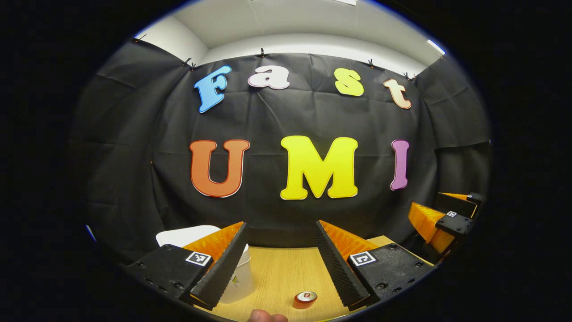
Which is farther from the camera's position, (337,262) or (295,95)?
(295,95)

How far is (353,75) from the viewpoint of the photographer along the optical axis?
0.639 metres

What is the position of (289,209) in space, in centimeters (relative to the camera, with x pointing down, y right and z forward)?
(21.3, 1.7, 57.7)

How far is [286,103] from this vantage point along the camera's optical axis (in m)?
0.625

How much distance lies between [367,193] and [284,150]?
428 mm

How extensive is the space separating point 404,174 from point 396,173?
0.063 metres

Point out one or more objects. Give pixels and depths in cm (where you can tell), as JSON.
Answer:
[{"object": "bin", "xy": [187, 235]}, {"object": "bench", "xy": [286, 273], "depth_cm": 42.3}, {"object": "pop can", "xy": [305, 298]}]

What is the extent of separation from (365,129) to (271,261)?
828 mm

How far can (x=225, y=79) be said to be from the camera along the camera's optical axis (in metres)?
0.641

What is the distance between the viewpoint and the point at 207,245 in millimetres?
85

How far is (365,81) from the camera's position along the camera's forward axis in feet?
2.063

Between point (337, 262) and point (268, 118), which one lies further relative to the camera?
point (268, 118)

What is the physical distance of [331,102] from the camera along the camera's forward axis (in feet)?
2.047

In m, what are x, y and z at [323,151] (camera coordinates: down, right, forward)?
(-0.069, 0.163, 0.596)

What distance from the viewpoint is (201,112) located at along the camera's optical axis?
62.3cm

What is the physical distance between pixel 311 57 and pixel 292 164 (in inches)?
31.41

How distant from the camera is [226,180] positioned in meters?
0.584

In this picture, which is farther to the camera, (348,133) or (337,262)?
(348,133)
